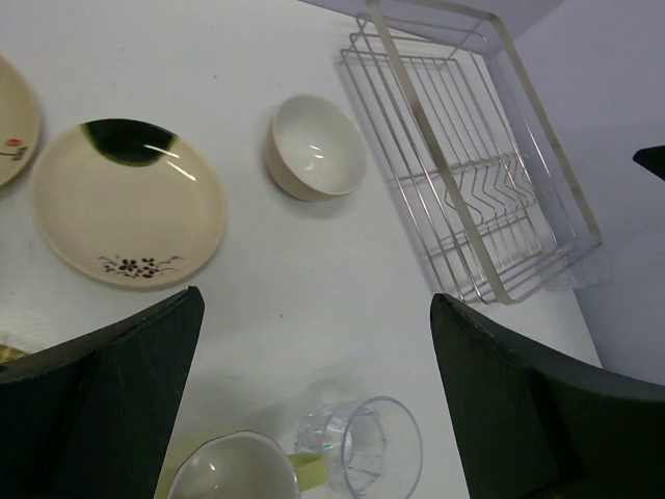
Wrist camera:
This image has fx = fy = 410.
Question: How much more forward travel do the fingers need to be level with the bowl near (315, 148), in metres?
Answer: 0.331

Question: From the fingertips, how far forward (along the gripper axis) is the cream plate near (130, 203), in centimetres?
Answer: 17.4

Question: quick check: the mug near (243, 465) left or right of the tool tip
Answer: left

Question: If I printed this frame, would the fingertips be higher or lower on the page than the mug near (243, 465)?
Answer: higher

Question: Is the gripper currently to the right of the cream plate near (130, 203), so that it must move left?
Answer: yes

